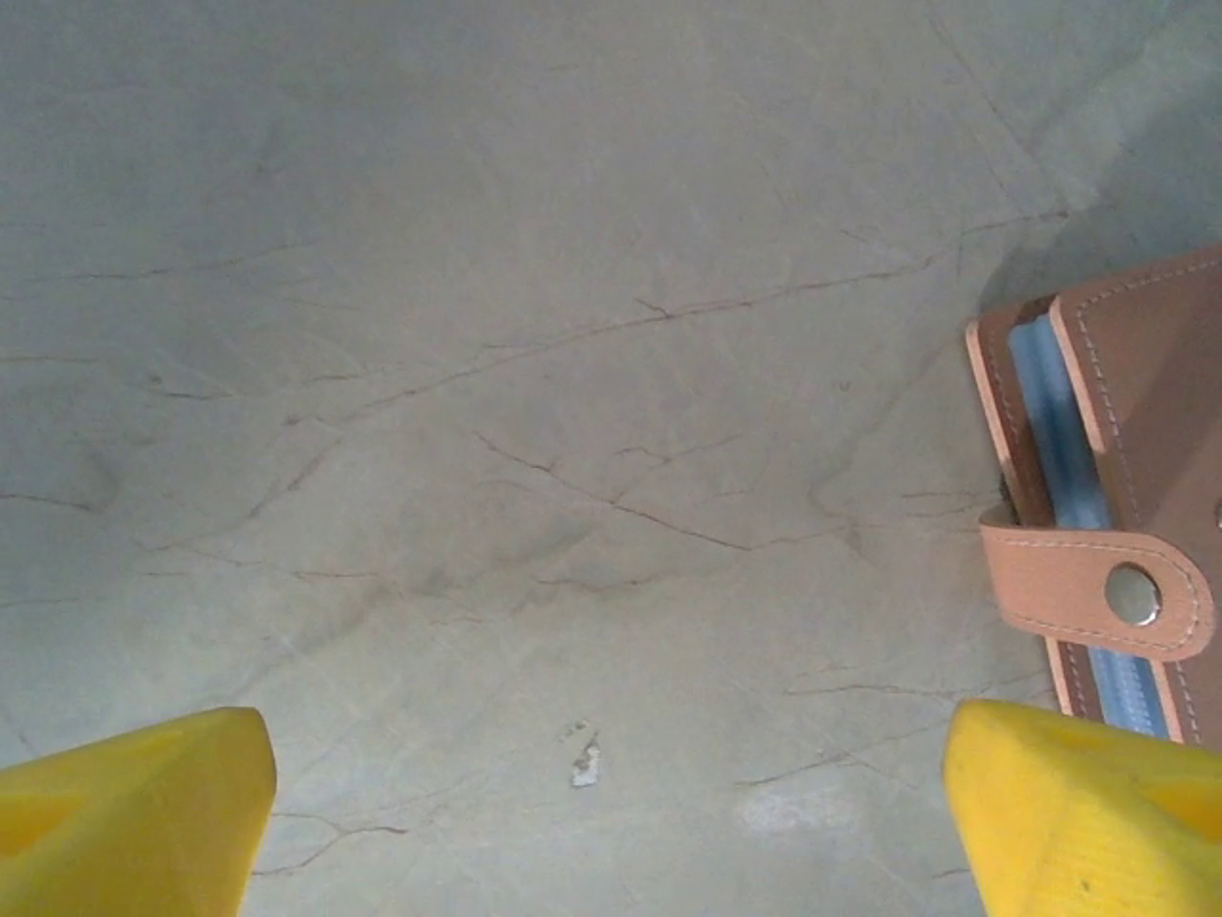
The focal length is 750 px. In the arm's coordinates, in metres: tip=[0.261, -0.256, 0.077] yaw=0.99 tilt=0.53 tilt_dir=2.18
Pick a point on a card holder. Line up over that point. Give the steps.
Card holder: at (1096, 373)
Spot straight below the gripper: (542, 647)
Offset right in the picture ≈ 0.103 m
Offset up in the picture ≈ 0.053 m
Picture right, in the arm's axes = (cos(yaw), sin(yaw)) = (cos(0.99), sin(0.99)) = (0.549, 0.836)
Picture up, in the arm's axes = (-sin(yaw), cos(yaw)) = (-0.836, 0.549)
Move = offset right * picture right + offset up * picture up = 0.103 * (0.549, 0.836) + 0.053 * (-0.836, 0.549) = (0.012, 0.115) m
Target = tip + move = (0.261, -0.256) + (0.012, 0.115) = (0.273, -0.141) m
Distance to move = sqrt(0.012^2 + 0.115^2) = 0.116 m
Lined up already (within 0.02 m)? 0.116 >= 0.02, so no
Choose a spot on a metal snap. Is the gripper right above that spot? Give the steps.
Metal snap: at (1135, 600)
Spot straight below the gripper: (542, 647)
Offset right in the picture ≈ 0.096 m
Offset up in the picture ≈ 0.012 m
Picture right, in the arm's axes = (cos(yaw), sin(yaw)) = (cos(0.99), sin(0.99)) = (0.549, 0.836)
Picture up, in the arm's axes = (-sin(yaw), cos(yaw)) = (-0.836, 0.549)
Move = offset right * picture right + offset up * picture up = 0.096 * (0.549, 0.836) + 0.012 * (-0.836, 0.549) = (0.043, 0.087) m
Target = tip + move = (0.261, -0.256) + (0.043, 0.087) = (0.304, -0.169) m
Distance to move = sqrt(0.043^2 + 0.087^2) = 0.097 m
Lined up (within 0.02 m)? 0.097 >= 0.02, so no
